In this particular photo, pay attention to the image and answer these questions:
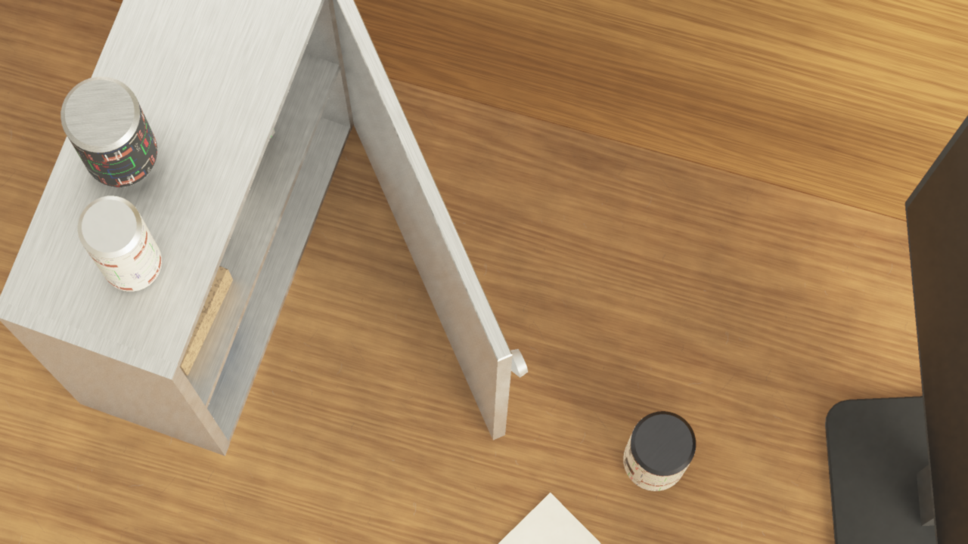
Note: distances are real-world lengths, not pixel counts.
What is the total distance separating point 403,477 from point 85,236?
2.121 feet

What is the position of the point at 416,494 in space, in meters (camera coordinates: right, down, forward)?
(-0.071, 0.234, 2.468)

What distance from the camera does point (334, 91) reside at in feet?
7.965

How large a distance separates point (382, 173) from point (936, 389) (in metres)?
0.607

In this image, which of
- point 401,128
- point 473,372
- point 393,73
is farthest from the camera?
point 393,73

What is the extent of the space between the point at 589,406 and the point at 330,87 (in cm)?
44.9

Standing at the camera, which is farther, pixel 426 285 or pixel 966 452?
pixel 426 285

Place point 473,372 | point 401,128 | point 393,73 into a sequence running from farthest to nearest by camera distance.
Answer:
point 393,73, point 473,372, point 401,128

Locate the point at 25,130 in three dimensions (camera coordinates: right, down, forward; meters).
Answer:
(-0.498, -0.154, 2.554)

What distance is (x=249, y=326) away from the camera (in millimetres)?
2492

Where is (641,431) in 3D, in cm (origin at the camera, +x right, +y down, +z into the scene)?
(15.8, 16.1, 236.1)

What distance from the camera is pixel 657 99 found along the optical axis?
279.8 centimetres

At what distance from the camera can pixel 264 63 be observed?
209.8 centimetres

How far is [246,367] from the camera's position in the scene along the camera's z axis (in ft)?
8.144

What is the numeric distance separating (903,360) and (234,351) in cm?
71.0

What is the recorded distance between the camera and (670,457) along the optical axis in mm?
2355

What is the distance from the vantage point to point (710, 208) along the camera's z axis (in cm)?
253.9

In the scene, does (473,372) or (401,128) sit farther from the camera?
(473,372)

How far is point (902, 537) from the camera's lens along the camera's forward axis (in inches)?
96.48

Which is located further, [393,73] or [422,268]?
[393,73]

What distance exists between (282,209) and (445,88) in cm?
74.0

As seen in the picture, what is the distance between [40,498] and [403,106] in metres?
0.572

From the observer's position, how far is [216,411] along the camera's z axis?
2.472m
